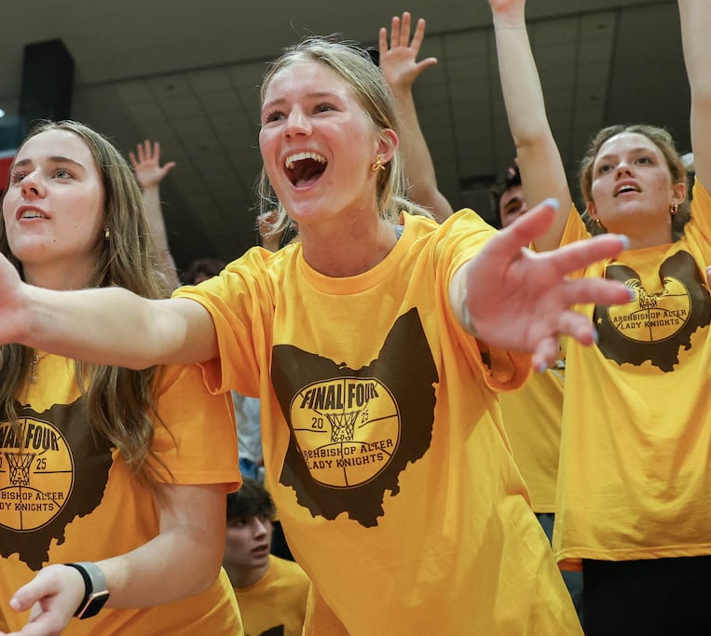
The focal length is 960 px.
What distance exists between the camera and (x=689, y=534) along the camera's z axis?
1.78 metres

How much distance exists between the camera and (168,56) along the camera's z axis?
24.8 ft

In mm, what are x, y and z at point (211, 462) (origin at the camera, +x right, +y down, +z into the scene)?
(-226, 226, 1501)

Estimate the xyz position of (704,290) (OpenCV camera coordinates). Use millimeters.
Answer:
(707, -55, 1986)

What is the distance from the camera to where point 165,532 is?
1.45 meters

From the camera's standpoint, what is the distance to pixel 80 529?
1.48m

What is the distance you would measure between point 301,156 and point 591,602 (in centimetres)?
101

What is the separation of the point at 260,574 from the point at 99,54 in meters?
5.64

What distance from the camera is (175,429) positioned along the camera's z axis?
1.51m

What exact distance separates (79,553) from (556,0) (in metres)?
6.46

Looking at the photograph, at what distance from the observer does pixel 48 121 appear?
6.25 ft

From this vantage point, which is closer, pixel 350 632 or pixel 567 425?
pixel 350 632

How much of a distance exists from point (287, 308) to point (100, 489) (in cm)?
41

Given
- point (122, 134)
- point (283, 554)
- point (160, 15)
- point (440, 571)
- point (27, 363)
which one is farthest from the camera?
point (122, 134)

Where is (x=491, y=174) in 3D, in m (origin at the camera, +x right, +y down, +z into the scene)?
(1.31, -1.38, 9.36)

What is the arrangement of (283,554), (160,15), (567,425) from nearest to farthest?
1. (567,425)
2. (283,554)
3. (160,15)

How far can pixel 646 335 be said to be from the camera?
1.97 metres

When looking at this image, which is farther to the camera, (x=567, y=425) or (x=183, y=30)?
(x=183, y=30)

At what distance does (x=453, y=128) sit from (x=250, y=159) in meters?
1.90

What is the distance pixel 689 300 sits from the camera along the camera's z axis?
1974mm

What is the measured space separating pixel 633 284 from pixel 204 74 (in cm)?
629

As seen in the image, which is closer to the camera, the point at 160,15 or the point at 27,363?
the point at 27,363

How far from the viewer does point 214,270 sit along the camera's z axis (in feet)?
14.1
